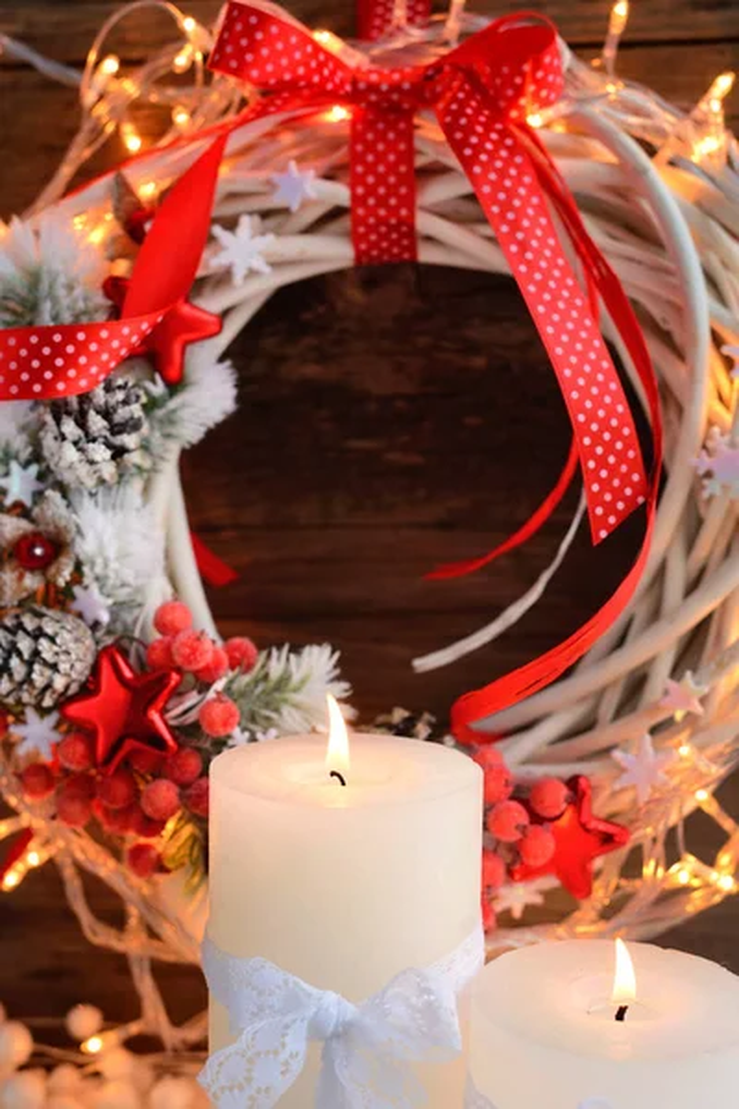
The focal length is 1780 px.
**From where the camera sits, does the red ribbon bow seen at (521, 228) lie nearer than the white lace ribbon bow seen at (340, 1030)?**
No

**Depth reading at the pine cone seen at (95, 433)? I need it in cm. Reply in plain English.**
Roughly 58.9cm from the viewpoint.

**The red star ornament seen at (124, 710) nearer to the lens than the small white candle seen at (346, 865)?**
No

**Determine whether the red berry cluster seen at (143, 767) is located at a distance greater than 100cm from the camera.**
No

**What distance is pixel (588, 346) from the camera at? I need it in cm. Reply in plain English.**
It's roughly 58.1cm from the lens.

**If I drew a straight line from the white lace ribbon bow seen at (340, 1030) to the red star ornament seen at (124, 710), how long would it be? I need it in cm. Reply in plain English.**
Roughly 14.9cm.

